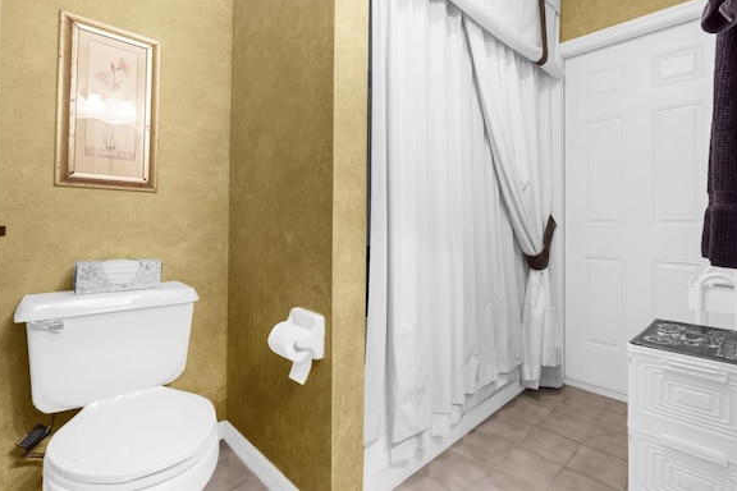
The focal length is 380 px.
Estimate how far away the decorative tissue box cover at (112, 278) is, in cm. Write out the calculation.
Endpoints: (73, 278), (161, 274)
Actual size ≈ 33.6 cm
Size in the image = sqrt((161 - 73)^2 + (278 - 274)^2) = 88 px
Depth = focal length * actual size / size in the image = 380 * 33.6 / 88 = 145.1 cm
